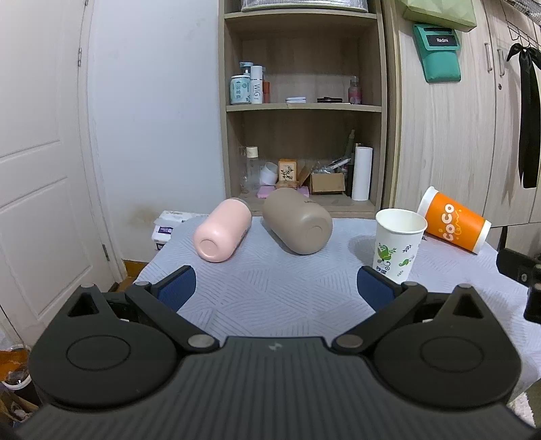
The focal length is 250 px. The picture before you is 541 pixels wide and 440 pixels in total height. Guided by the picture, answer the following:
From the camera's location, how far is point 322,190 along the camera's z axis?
87.8 centimetres

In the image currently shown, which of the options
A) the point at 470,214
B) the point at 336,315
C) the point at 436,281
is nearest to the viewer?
the point at 336,315

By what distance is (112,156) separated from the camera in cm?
115.4

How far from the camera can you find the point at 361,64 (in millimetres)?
799

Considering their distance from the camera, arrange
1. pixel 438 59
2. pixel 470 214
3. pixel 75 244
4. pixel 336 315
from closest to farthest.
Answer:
pixel 336 315 → pixel 470 214 → pixel 438 59 → pixel 75 244

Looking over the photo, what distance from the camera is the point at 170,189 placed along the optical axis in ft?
3.949

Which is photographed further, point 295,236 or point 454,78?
point 454,78

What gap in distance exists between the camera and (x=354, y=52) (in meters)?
0.838

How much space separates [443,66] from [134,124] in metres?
1.324

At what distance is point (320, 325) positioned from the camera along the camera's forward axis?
0.777 ft

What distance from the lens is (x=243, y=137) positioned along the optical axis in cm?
94.6

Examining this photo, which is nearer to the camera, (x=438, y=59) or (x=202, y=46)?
(x=438, y=59)

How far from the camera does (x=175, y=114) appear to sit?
1.065 m

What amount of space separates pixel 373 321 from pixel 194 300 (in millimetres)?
249

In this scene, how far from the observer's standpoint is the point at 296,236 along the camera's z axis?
1.132 feet

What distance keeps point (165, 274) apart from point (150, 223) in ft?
3.643

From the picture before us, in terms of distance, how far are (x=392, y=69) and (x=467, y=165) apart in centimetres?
38.6

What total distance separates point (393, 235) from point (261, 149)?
824mm

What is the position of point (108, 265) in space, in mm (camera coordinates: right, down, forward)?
(-1007, 339, 1266)

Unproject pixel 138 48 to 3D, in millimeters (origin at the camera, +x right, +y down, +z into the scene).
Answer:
(-685, -811, 938)

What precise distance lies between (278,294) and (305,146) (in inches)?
32.05

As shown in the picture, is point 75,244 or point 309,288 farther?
point 75,244

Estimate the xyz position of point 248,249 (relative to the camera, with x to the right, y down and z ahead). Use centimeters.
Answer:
(-3.9, 6.2, 38.4)
